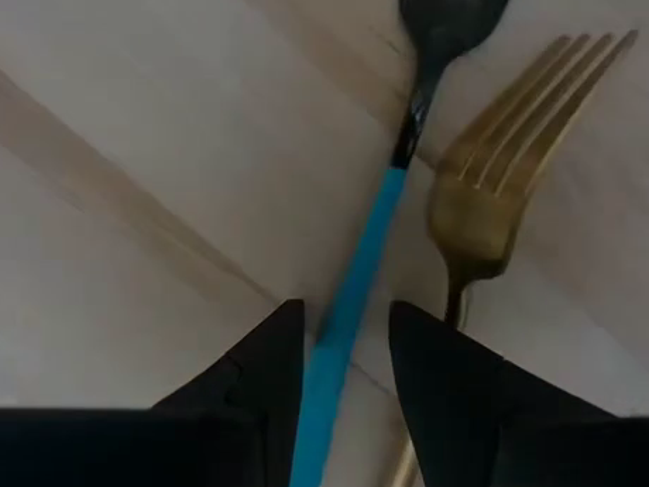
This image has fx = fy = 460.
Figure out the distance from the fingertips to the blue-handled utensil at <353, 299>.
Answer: 0.6 cm
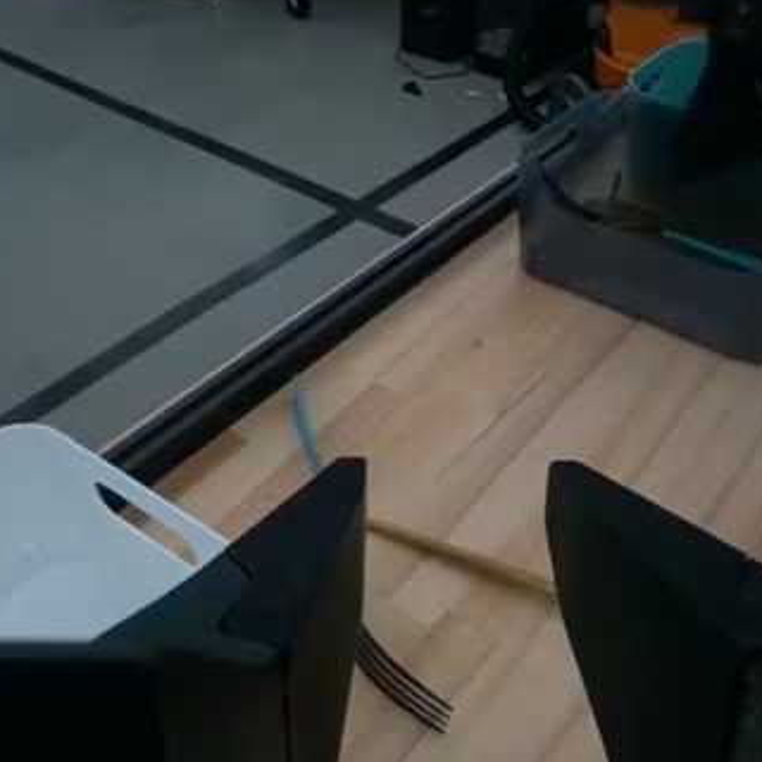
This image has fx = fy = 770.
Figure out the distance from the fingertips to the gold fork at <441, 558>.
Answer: 25.1 cm
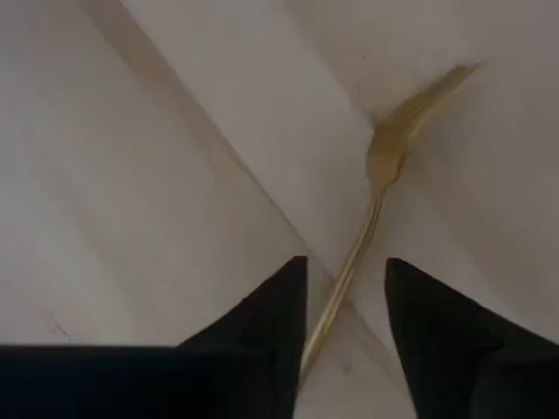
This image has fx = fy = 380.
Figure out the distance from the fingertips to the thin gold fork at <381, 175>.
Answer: 4.8 cm
